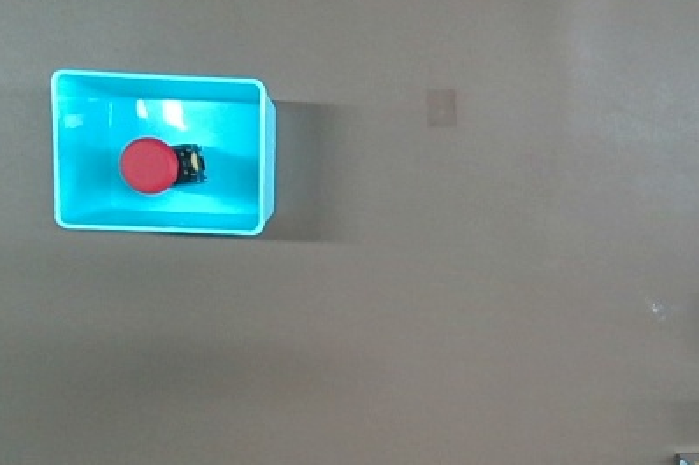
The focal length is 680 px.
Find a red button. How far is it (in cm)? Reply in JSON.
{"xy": [150, 162], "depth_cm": 45.8}
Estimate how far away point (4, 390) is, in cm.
55.0
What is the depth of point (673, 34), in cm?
54.6
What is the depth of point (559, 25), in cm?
54.0
